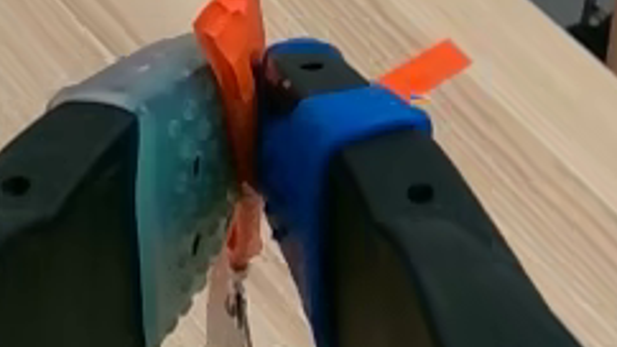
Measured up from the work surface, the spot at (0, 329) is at 30 cm.
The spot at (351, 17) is 0 cm above the work surface.
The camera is 38 cm above the work surface.
